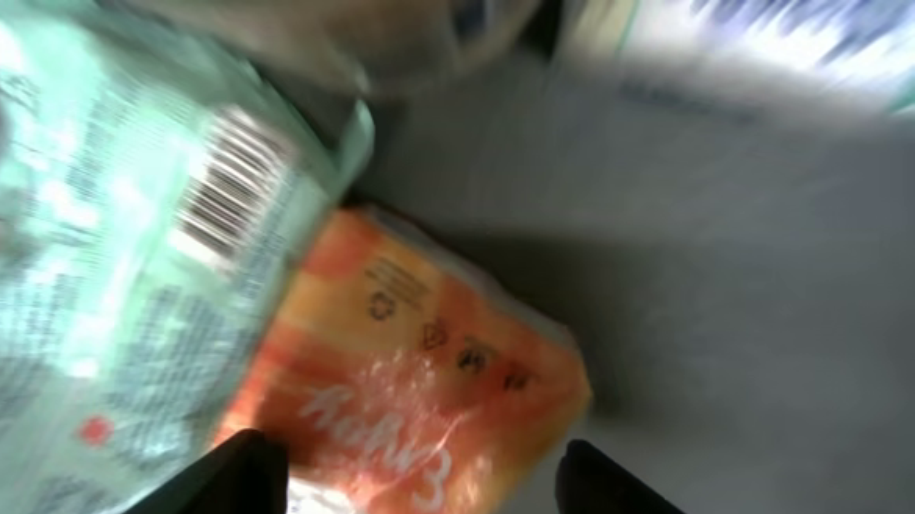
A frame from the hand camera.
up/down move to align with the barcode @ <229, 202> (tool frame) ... 4.4 centimeters up
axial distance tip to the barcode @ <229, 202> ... 2.1 centimeters
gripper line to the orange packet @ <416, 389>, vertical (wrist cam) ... 1.5 centimeters up
